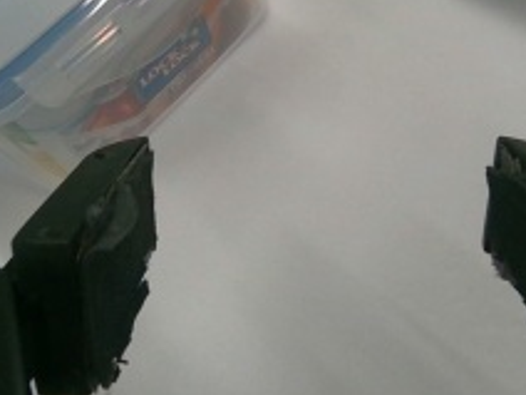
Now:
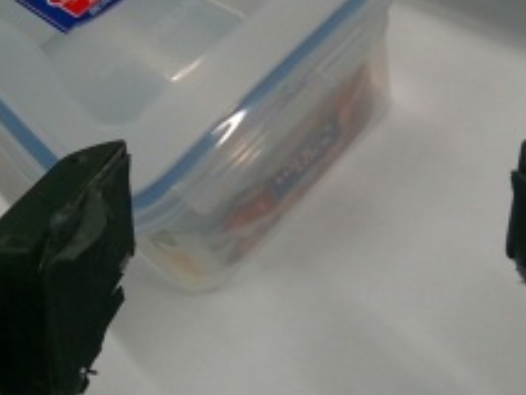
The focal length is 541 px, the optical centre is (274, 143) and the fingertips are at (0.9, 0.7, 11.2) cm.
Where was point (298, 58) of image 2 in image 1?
out of view
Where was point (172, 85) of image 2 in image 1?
out of view
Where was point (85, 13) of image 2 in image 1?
out of view
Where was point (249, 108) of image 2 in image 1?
[97, 0]
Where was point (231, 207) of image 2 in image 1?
[91, 106]
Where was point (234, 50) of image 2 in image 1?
out of view
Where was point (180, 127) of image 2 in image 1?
[27, 19]
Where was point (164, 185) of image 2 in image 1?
[4, 76]
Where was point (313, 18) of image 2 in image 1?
out of view
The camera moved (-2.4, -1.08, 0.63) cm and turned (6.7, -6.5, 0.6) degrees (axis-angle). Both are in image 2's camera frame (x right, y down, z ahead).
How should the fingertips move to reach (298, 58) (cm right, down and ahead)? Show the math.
In image 1: out of view, so can't triangulate
Depth by eye ≈ 15.2 cm
Right of the camera = (x - centre x) * depth / focal length = (298 - 274) * 15.2 / 541 = 0.7 cm
Down from the camera = (y - centre y) * depth / focal length = (58 - 143) * 15.2 / 541 = -2.4 cm
Offset = (right, down, depth) - fingertips = (0.7, -2.4, 15.2) - (0.9, 0.7, 11.2) = (-0.2, -3.1, 4.0) cm
Is that point where the fingertips would close? no
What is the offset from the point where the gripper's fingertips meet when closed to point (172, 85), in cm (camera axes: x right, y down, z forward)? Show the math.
In image 1: out of view, so can't triangulate
Depth by eye ≈ 15.6 cm
Right of the camera = (x - centre x) * depth / focal length = (172 - 274) * 15.6 / 541 = -2.9 cm
Down from the camera = (y - centre y) * depth / focal length = (85 - 143) * 15.6 / 541 = -1.7 cm
Offset = (right, down, depth) - fingertips = (-2.9, -1.7, 15.6) - (0.9, 0.7, 11.2) = (-3.8, -2.4, 4.4) cm
Is that point where the fingertips would close? no
